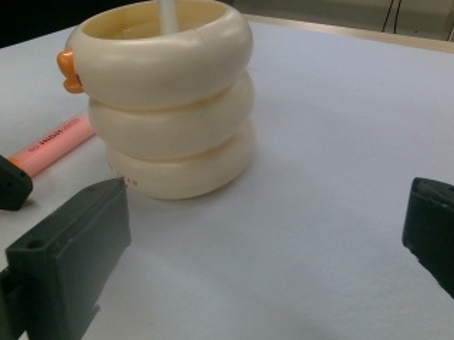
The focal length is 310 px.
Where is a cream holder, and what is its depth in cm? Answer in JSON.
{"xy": [166, 84], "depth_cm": 14.0}
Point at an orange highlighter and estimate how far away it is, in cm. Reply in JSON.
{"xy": [74, 131], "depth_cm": 24.2}
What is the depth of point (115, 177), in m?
0.217
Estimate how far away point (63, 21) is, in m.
0.740
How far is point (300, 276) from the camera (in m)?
0.151
